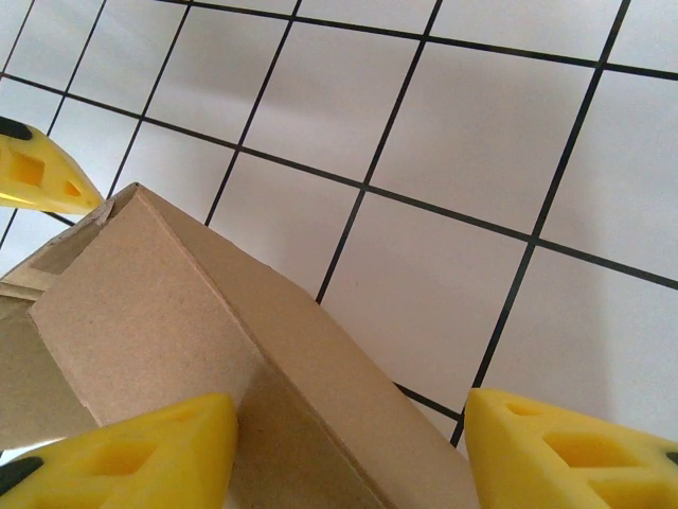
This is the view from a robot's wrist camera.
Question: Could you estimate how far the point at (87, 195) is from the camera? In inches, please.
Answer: Roughly 6.4 inches

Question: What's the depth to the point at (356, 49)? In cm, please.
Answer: Roughly 27.2 centimetres

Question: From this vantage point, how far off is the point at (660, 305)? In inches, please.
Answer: Roughly 7.6 inches

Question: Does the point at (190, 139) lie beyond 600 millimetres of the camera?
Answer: No

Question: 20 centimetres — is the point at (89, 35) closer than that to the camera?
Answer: No

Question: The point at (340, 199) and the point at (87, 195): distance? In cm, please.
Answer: Roughly 13.9 centimetres

